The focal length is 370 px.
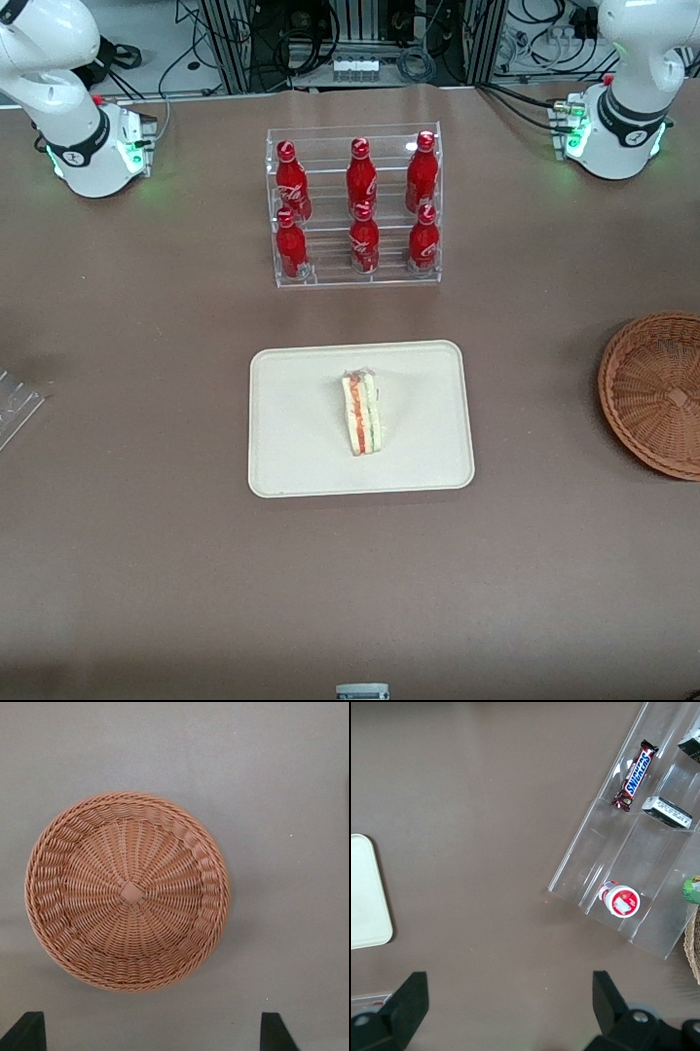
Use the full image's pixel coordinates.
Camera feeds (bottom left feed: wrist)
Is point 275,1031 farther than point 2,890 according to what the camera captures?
No

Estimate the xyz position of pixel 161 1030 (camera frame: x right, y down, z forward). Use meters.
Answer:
(-0.023, 0.267, 0.619)

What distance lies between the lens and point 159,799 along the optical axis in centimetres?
50.4

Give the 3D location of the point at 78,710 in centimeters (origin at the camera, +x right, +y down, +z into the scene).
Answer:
(-13.7, -23.5, 54.0)

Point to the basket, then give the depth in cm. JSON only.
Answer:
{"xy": [128, 891], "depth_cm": 56.7}

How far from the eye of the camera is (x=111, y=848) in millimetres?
558

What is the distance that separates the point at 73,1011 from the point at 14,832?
0.310 metres

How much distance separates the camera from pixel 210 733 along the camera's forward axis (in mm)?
543

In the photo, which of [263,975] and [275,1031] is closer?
[275,1031]

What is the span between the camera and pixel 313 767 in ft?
1.799

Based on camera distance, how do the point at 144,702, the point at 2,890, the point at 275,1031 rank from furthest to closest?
1. the point at 2,890
2. the point at 144,702
3. the point at 275,1031

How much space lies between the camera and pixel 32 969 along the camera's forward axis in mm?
604

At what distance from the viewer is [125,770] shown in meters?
0.552

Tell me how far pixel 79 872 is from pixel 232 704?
332 millimetres

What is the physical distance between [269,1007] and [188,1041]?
0.154m

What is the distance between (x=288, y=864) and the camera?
1.876ft

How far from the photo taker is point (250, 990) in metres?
0.607

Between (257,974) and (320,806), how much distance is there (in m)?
0.286
